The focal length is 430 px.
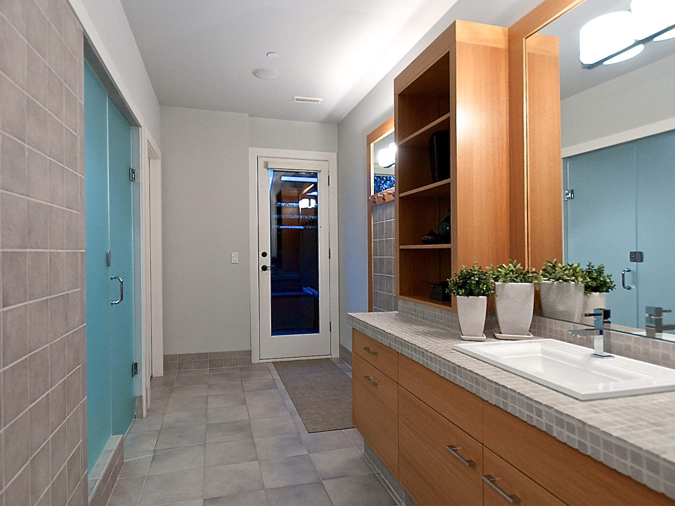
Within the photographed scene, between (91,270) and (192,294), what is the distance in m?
2.29

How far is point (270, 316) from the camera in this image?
15.1ft

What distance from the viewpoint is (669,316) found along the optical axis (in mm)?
1382

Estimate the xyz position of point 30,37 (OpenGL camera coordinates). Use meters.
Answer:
(-0.84, 0.59, -1.16)

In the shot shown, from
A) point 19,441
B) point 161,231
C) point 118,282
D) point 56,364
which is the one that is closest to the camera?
point 19,441

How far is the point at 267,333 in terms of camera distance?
4581mm

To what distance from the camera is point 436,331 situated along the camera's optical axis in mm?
2016

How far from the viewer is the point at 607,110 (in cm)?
161

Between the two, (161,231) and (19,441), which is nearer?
(19,441)

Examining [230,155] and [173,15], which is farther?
[230,155]

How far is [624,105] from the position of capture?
5.03ft

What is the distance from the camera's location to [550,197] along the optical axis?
1.88m

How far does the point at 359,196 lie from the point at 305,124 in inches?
47.6

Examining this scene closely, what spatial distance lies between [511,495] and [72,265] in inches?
61.1

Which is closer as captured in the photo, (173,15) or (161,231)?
(173,15)

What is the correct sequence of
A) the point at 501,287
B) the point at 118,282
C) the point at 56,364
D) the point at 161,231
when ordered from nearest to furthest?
the point at 56,364 → the point at 501,287 → the point at 118,282 → the point at 161,231

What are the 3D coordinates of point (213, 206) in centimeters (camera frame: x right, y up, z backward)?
(-125, 47, -429)

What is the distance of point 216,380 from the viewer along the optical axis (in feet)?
12.8

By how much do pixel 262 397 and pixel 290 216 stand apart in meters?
1.97

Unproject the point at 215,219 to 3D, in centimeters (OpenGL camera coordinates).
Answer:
(-124, 33, -431)

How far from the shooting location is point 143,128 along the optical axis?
9.94 feet

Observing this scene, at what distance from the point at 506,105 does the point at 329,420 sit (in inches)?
88.9

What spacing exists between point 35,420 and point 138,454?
150cm
